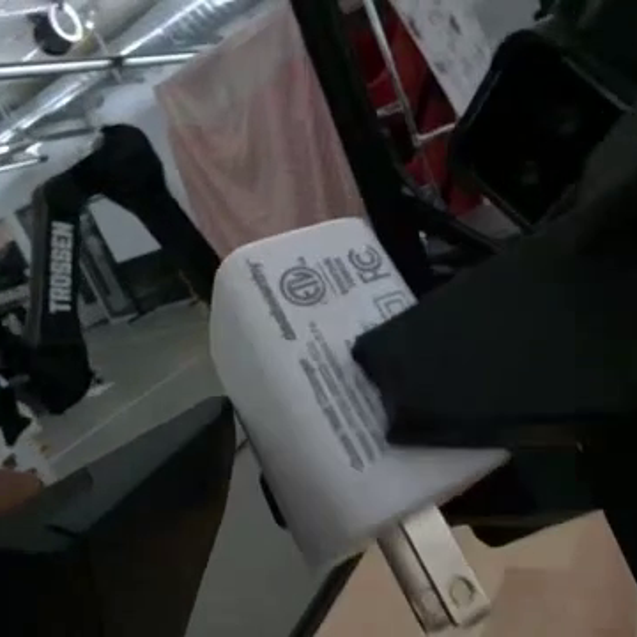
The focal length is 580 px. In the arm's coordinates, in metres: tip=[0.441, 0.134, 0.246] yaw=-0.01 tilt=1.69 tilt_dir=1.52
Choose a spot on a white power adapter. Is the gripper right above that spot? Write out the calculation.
White power adapter: at (321, 399)
Where the gripper would land: (410, 418)
Error right in the picture ≈ -0.013 m
Error up in the picture ≈ -0.012 m, after correcting for the viewing angle (in raw pixels, the point is above the landing spot)
Picture right, in the arm's axes = (cos(yaw), sin(yaw)) = (cos(-0.01), sin(-0.01)) = (1.000, -0.010)
Picture up, in the arm's axes = (-sin(yaw), cos(yaw)) = (0.010, 1.000)
Move = error right × picture right + error up × picture up = -0.013 × (1.000, -0.010) + (-0.012) × (0.010, 1.000) = (-0.013, -0.012) m
Goal = tip + move = (0.441, 0.134) + (-0.013, -0.012) = (0.428, 0.122) m
Distance to move = √((-0.013)² + (-0.012)²) = 0.018 m
Lined up (within 0.02 m)? 0.018 < 0.02, so yes
